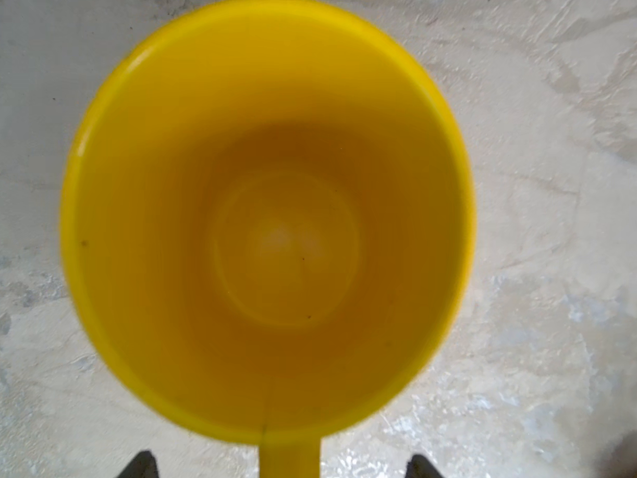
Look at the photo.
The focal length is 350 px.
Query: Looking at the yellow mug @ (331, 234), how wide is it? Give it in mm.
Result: 79 mm.
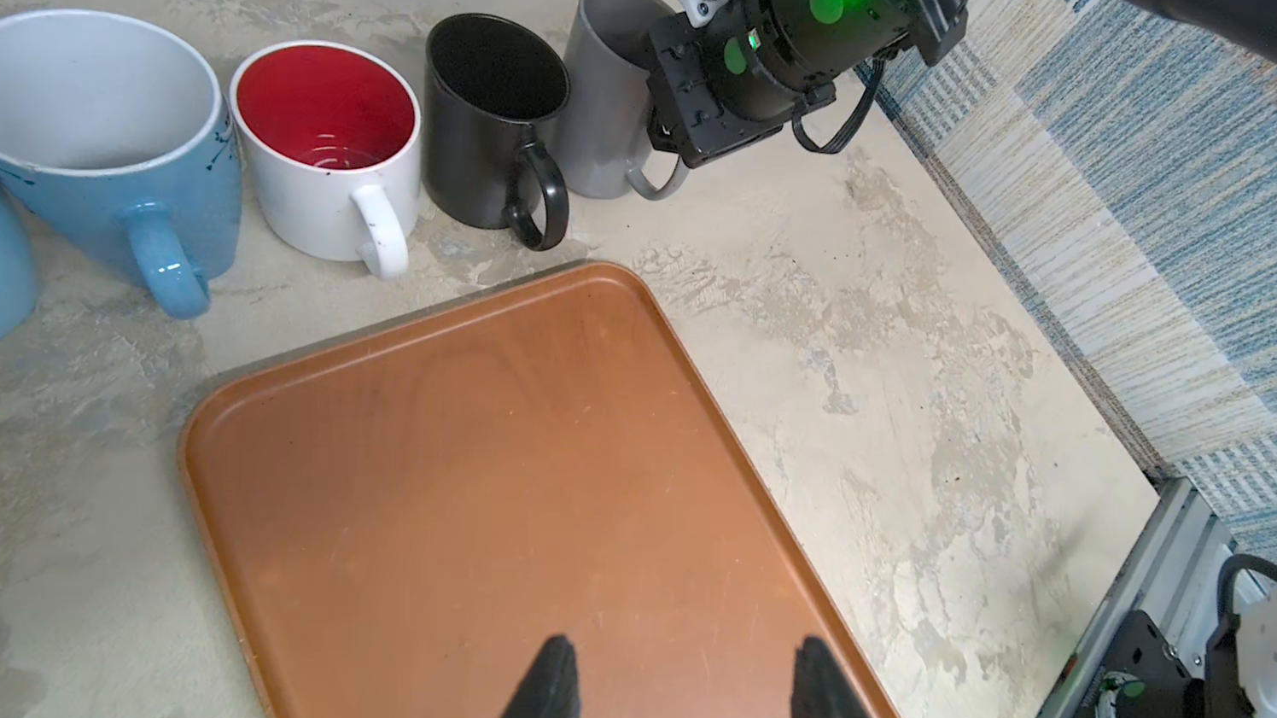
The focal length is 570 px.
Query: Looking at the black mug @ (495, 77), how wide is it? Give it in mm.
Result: 71 mm.
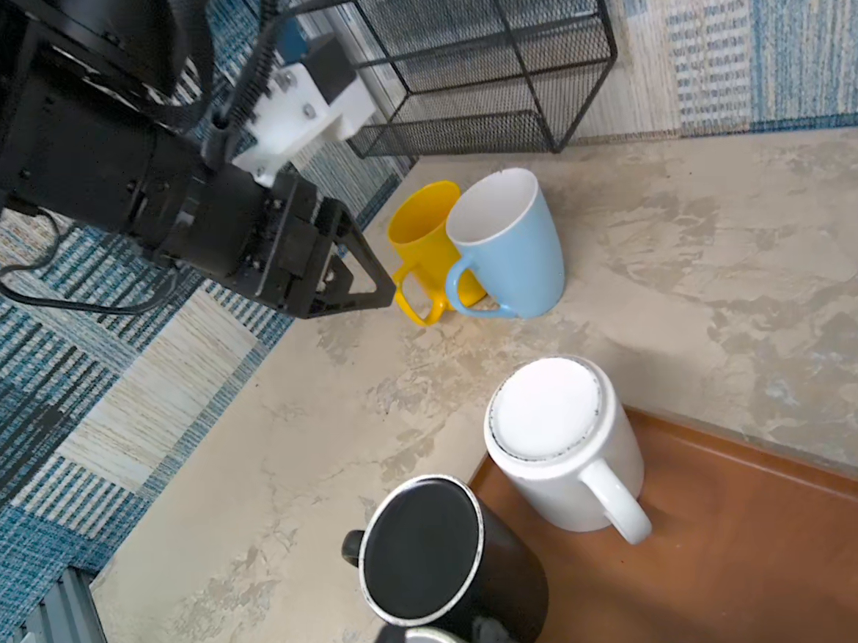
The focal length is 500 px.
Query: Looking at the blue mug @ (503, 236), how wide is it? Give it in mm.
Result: 91 mm.
